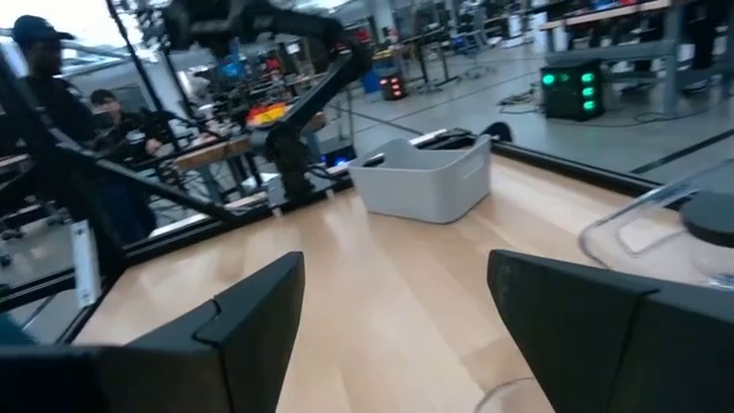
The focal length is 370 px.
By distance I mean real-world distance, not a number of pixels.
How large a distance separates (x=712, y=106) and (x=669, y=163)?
1071mm

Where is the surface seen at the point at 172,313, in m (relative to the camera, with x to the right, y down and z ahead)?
(-0.253, 0.143, 0.488)

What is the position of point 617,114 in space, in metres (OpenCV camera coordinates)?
(2.155, -0.775, 3.160)

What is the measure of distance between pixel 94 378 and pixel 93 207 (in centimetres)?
75.8

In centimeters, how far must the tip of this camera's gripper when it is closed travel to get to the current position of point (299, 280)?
2.9

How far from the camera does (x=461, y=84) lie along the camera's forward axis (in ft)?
18.34

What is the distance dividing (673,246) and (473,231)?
0.20 meters

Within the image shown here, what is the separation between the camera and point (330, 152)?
2.67 metres

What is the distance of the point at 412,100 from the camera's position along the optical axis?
17.839 ft

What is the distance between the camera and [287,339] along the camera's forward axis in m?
0.09

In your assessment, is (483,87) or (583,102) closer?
(583,102)

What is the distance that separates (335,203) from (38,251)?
4.57m

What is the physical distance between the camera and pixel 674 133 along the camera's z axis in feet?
8.35

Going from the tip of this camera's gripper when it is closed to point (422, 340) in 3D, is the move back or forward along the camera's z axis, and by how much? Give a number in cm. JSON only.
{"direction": "forward", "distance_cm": 21.9}

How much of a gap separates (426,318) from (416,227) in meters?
0.18

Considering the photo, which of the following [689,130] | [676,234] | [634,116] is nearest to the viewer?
[676,234]

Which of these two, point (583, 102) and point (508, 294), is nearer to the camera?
point (508, 294)

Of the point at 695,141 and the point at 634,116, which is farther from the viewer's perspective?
the point at 634,116

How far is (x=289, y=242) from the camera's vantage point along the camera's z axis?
587 mm

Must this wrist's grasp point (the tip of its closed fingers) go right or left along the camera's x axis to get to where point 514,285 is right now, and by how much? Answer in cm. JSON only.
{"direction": "right", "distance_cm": 2.6}

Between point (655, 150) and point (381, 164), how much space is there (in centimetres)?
256.3

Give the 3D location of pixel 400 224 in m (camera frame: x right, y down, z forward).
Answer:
(0.051, 0.028, 0.540)

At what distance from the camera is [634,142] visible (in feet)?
8.51

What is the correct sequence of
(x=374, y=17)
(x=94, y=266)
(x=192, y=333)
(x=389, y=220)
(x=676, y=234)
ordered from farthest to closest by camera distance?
(x=374, y=17) > (x=94, y=266) > (x=389, y=220) > (x=676, y=234) > (x=192, y=333)

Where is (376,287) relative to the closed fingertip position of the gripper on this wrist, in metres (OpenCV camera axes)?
(0.002, 0.074, 0.310)

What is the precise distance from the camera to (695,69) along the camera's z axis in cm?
282.9

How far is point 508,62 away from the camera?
558.6 cm
